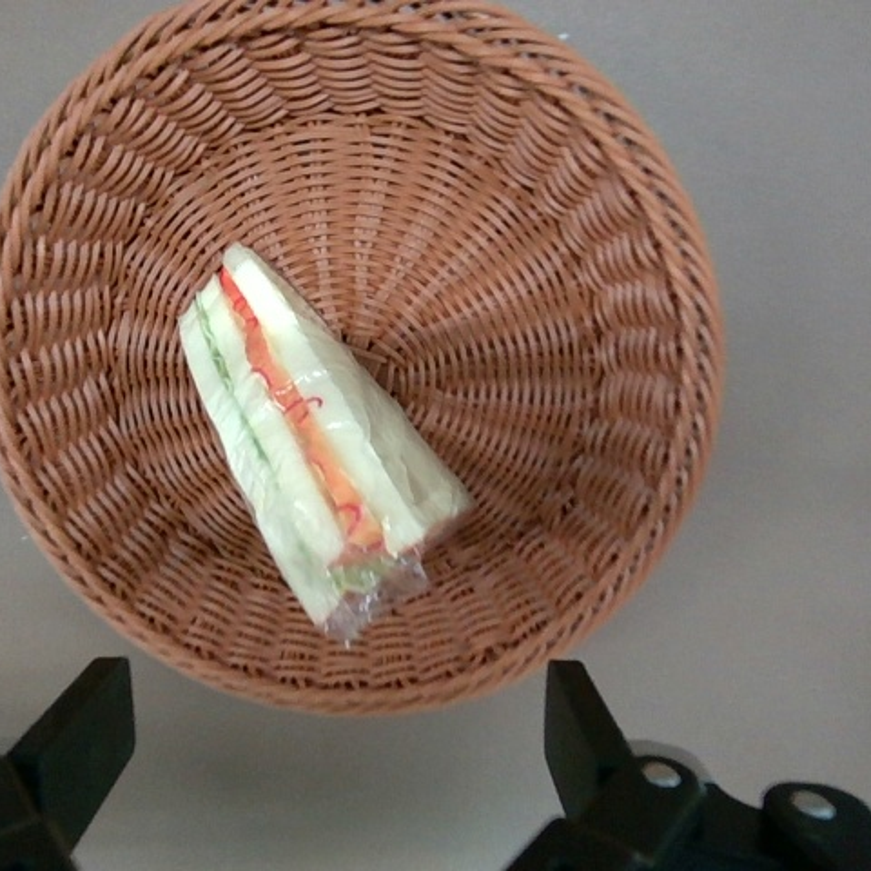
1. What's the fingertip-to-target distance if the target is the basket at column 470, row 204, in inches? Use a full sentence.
From the end effector fingertips to the basket at column 470, row 204 it is 8.0 in.
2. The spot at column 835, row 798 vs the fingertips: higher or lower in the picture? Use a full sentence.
The spot at column 835, row 798 is lower in the picture.
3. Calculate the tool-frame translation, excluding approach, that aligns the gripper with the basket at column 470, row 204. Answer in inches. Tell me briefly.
Move 1.7 in to the right and 5.1 in up.
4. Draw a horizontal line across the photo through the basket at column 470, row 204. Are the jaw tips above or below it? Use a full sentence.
In the photo, the jaw tips are below the basket at column 470, row 204.
